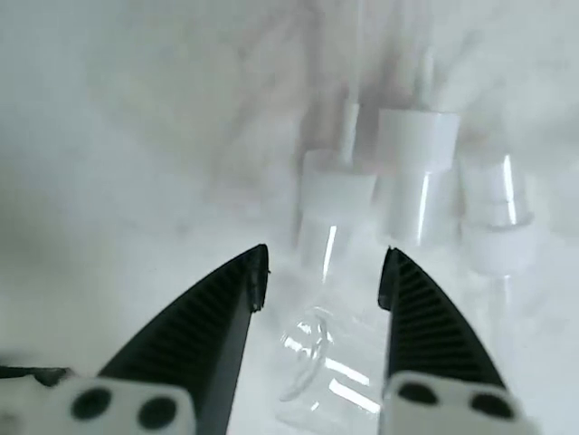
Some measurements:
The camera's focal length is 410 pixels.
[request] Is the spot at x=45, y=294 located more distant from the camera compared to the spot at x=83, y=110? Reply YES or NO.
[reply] YES
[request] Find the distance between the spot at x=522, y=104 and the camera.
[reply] 15.0 centimeters
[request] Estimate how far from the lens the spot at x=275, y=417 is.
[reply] 19.3 centimeters
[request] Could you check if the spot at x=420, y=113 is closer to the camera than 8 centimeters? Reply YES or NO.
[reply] NO
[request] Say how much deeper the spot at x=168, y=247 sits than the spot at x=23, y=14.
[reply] 3.2 centimeters
